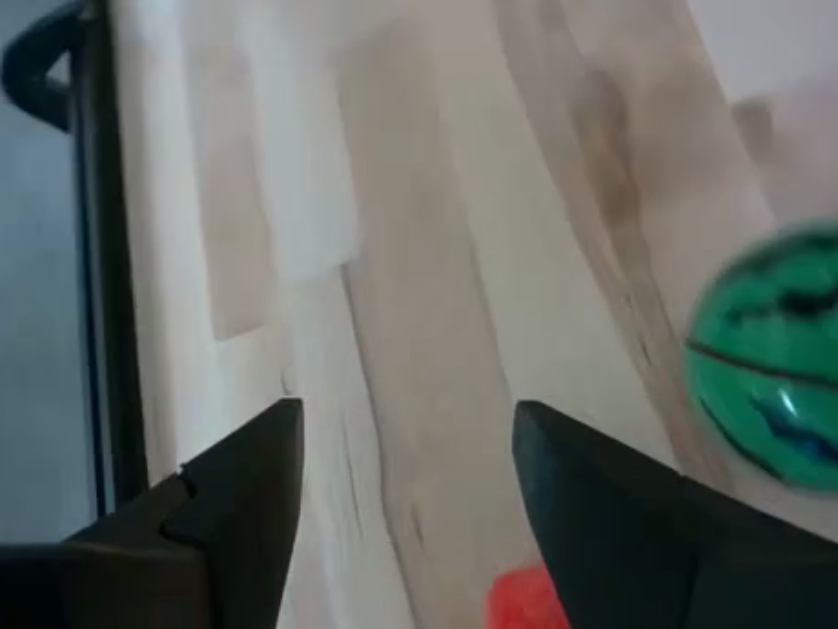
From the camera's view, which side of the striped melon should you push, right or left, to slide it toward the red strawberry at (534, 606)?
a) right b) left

a

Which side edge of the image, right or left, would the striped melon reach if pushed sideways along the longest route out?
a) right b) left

b

